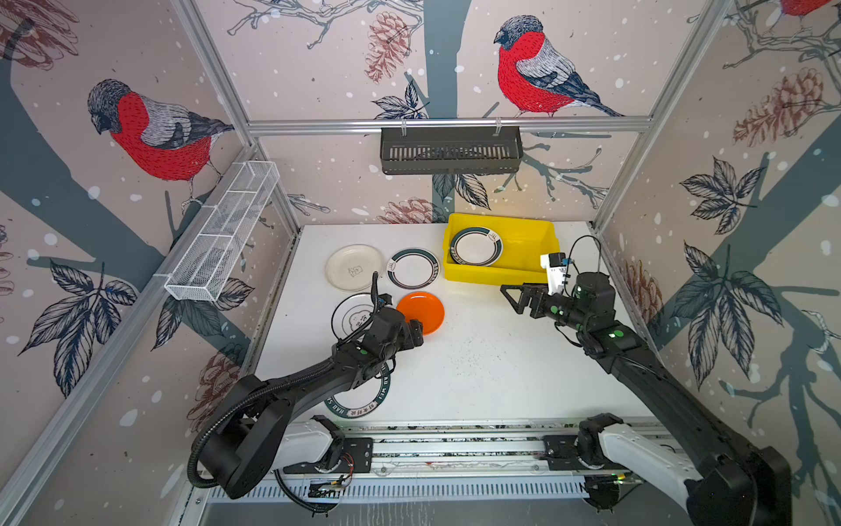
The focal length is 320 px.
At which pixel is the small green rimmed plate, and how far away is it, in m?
(411, 268), 1.110 m
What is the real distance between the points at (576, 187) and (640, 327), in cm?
52.3
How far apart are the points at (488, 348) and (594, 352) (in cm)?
38.7
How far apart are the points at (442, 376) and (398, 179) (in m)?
0.685
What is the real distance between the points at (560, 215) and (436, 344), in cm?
72.8
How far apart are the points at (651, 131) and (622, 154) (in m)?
0.108
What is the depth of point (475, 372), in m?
0.875
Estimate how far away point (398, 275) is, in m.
1.090
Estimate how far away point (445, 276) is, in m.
1.070
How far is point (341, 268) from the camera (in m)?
1.112
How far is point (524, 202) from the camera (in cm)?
122.4
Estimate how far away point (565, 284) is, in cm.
69.1
